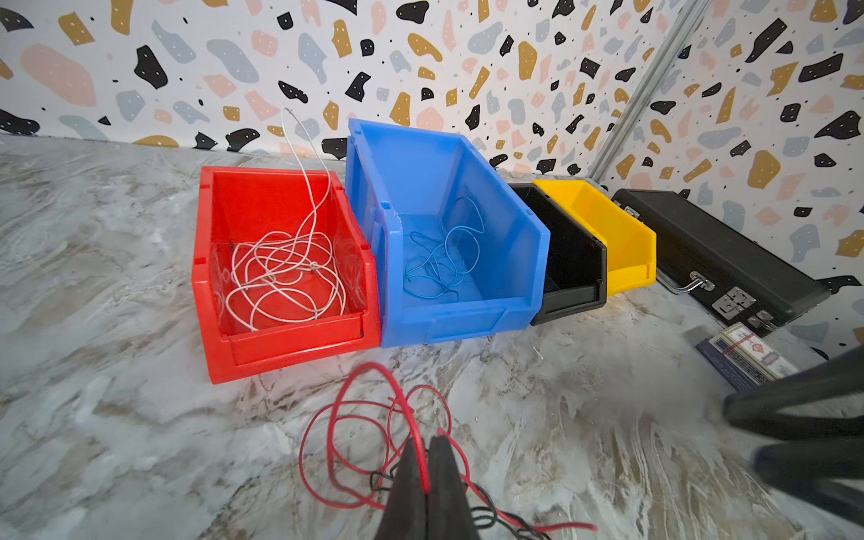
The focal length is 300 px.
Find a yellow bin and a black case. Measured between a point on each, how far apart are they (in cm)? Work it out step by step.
Yellow bin: pixel (628, 239), depth ≈ 43.4 cm
Black case: pixel (763, 293), depth ≈ 41.3 cm
Difference in the image plane ≈ 18.6 cm
Depth difference = 43.4 - 41.3 = 2.1 cm
Straight-line distance = sqrt(difference in the image plane^2 + depth difference^2) = sqrt(18.6^2 + 2.1^2) = 18.7 cm
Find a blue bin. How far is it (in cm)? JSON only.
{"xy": [412, 171], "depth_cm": 39.3}
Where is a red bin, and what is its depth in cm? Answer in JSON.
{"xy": [250, 201], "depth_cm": 29.7}
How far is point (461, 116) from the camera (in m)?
0.581
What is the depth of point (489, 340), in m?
0.319
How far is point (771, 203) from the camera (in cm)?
53.9
